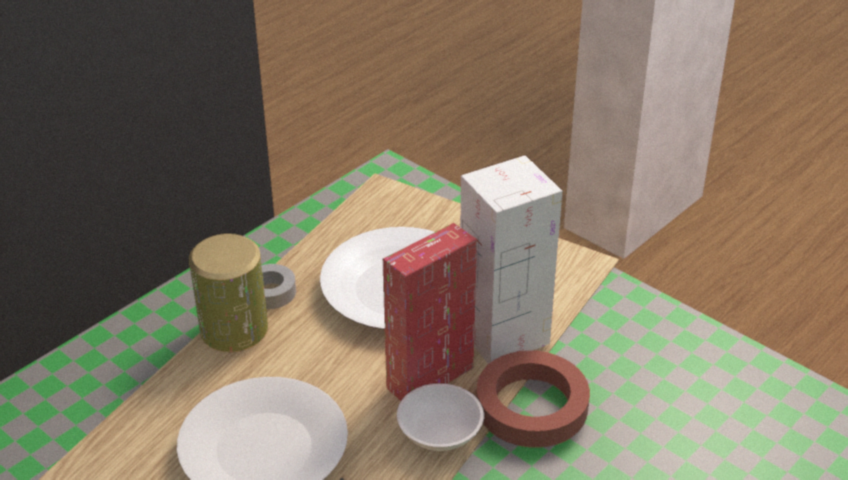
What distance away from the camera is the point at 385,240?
4.826 ft

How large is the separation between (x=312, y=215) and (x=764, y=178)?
5.524ft

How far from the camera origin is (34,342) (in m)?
1.691

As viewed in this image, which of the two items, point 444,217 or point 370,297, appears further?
point 444,217

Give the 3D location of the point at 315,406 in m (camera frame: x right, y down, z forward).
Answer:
(-0.110, 0.168, 1.261)

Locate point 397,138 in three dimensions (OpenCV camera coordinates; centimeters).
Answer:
(-6.5, -25.0, 307.3)

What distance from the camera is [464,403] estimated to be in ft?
4.135

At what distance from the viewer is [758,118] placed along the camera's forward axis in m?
3.138

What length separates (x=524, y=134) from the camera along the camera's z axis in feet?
10.122

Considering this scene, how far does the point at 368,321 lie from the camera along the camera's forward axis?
4.440ft

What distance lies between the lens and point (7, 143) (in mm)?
1519

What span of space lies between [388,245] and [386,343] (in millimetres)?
233

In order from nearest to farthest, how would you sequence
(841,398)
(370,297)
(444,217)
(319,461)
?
(319,461)
(841,398)
(370,297)
(444,217)

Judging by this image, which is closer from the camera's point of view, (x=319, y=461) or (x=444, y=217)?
(x=319, y=461)

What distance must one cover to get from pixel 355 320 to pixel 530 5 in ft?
7.947

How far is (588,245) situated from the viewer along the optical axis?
2.738m

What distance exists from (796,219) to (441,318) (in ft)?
5.821
